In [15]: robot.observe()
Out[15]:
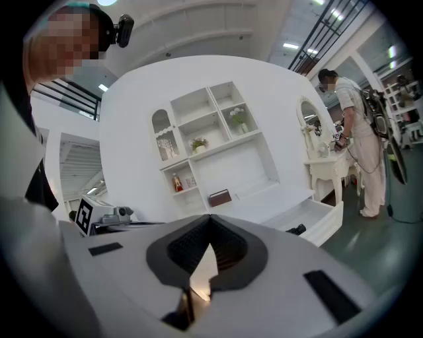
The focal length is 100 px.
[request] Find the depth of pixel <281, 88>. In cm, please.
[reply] 105.1
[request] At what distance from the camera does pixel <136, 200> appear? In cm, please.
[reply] 113.6
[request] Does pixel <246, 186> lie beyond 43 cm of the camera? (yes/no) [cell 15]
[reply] yes
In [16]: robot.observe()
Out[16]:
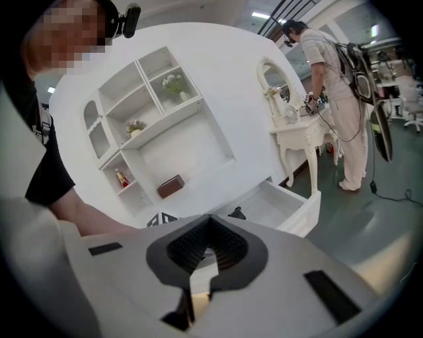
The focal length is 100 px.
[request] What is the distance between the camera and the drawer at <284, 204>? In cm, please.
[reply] 32.9
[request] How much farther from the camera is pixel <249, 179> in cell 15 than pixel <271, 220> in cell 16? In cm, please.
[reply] 74.0
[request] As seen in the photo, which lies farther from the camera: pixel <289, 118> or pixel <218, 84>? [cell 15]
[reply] pixel <289, 118>
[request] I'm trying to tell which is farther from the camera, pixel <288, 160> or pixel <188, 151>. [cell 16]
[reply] pixel <288, 160>
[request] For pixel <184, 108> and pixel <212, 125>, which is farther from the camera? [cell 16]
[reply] pixel <212, 125>
